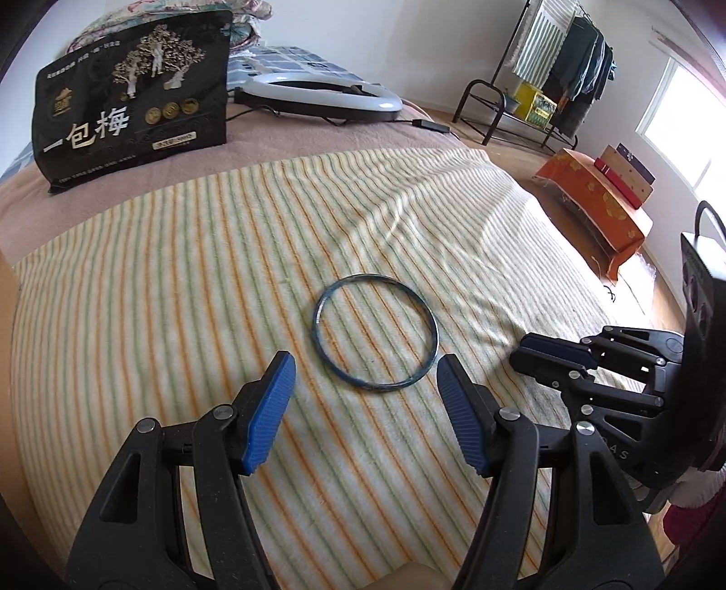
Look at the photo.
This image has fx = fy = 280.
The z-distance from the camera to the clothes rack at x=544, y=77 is 1255 millimetres.
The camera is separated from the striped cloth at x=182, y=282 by 135 millimetres.
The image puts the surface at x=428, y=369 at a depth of 140 millimetres.
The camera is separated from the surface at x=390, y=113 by 335 millimetres.
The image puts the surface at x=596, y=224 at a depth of 1063 millimetres.
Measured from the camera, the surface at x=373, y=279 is 168 millimetres away.
